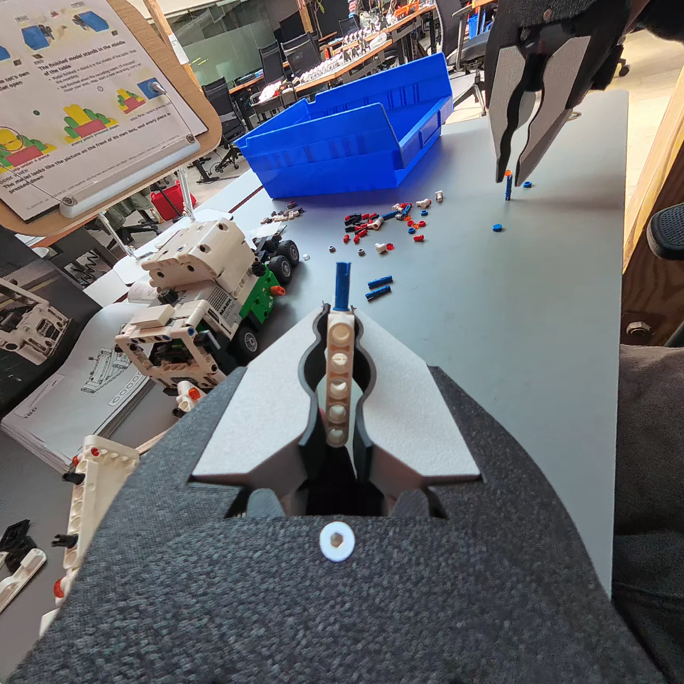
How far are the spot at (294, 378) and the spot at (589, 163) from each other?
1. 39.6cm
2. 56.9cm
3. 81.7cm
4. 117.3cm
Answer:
1
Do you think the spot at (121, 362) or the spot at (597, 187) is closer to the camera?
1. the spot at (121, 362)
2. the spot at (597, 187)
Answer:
2
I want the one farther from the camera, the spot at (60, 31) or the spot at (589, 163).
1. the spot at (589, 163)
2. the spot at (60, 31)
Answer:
2
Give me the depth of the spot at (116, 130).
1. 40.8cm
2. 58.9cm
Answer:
1
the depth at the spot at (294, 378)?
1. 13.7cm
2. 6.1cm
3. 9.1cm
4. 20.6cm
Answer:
3
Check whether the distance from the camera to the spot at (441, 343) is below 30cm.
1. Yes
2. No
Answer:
1
